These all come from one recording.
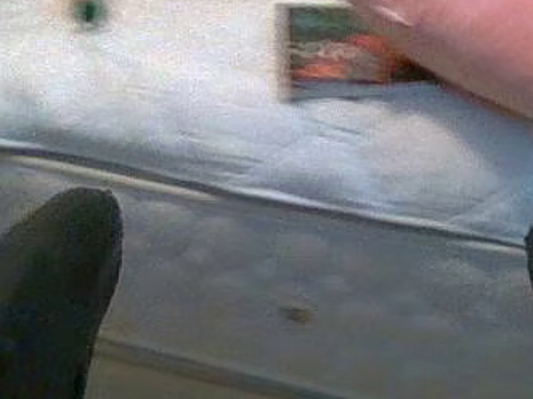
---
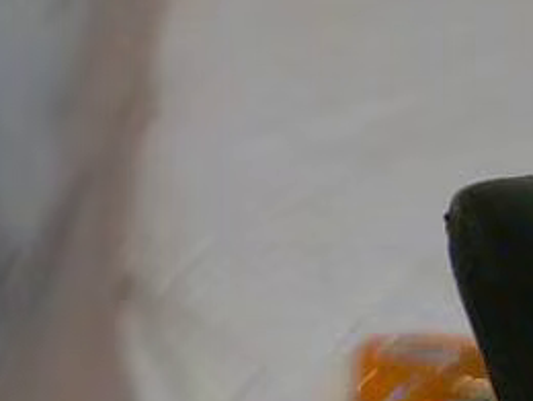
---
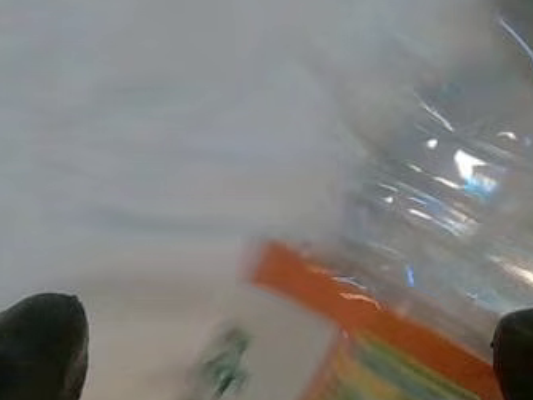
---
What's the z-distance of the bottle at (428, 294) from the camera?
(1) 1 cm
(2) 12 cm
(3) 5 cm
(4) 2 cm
(2) 12 cm

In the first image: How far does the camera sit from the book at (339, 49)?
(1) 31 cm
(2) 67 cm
(2) 67 cm

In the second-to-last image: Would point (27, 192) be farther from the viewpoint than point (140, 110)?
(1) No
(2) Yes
(1) No

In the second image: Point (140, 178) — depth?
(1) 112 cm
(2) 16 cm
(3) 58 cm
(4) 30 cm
(3) 58 cm

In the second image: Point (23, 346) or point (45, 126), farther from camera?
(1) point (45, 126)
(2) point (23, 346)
(1) point (45, 126)

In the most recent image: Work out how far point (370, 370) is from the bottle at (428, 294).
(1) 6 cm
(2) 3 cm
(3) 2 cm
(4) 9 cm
(3) 2 cm

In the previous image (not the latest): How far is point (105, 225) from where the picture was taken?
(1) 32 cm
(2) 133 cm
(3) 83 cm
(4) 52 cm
(4) 52 cm

